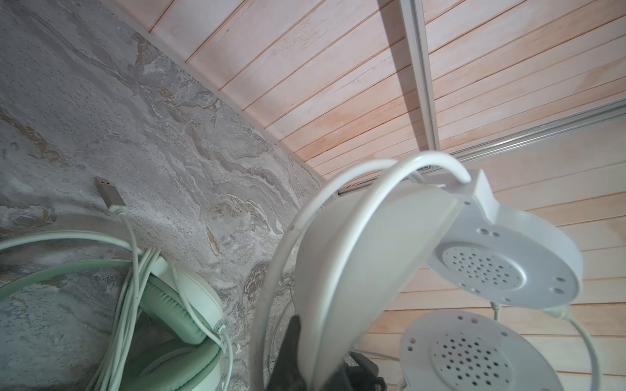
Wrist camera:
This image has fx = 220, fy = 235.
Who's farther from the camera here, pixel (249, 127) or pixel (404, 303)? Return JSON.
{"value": "pixel (404, 303)"}
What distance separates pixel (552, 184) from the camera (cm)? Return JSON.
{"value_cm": 63.7}
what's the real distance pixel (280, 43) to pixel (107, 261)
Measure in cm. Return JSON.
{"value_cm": 42.5}
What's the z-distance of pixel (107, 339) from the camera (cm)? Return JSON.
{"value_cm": 23.6}
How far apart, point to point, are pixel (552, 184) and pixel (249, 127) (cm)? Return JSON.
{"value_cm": 86.7}
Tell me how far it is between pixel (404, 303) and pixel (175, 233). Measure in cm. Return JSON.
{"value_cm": 74.4}
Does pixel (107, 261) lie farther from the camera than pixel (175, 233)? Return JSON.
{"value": false}
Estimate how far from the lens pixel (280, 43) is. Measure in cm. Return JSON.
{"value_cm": 42.2}
